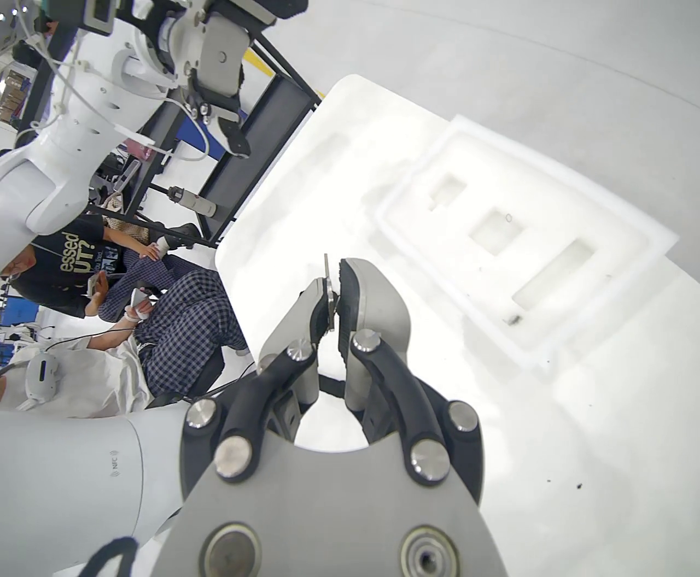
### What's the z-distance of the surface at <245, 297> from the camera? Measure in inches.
25.2in.

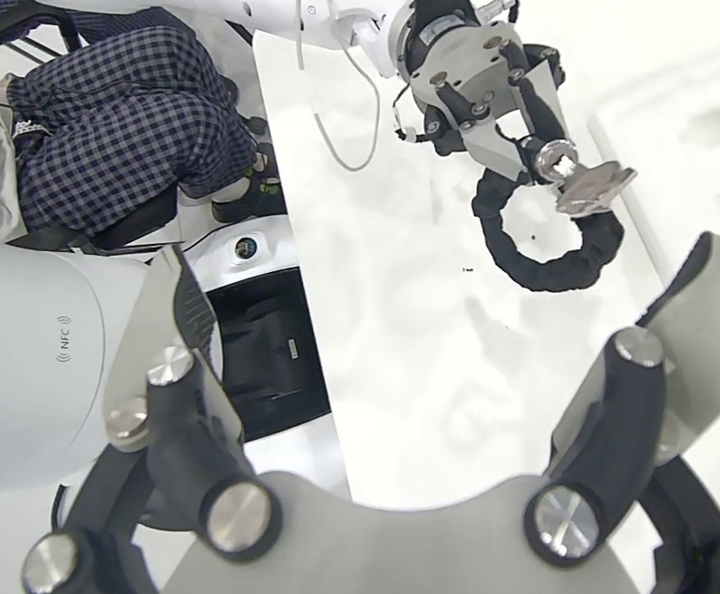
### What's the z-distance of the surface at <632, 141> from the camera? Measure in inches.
15.8in.

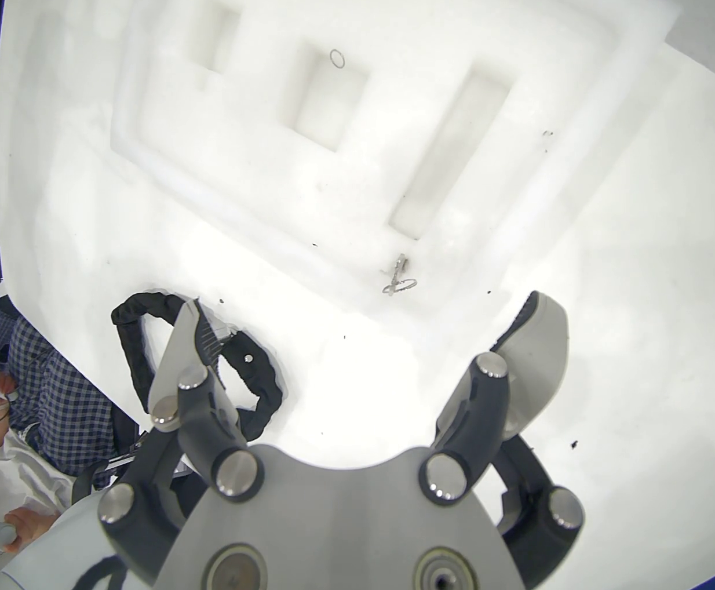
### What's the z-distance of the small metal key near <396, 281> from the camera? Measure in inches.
6.8in.

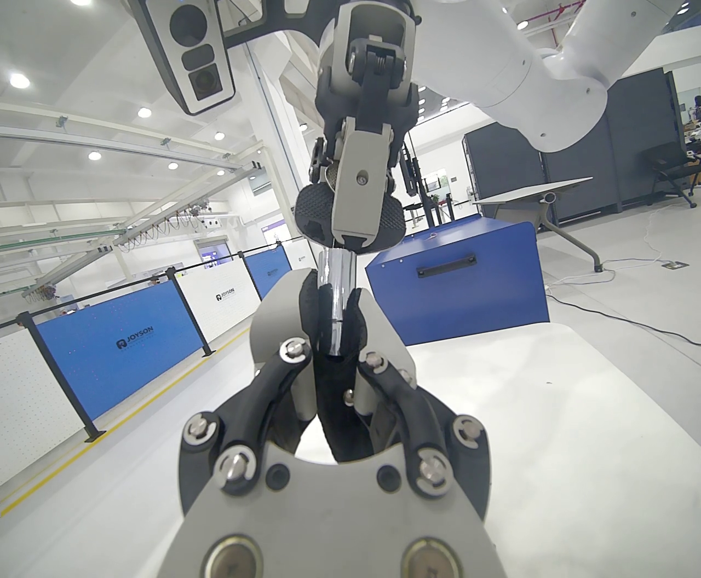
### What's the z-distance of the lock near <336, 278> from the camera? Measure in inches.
4.9in.

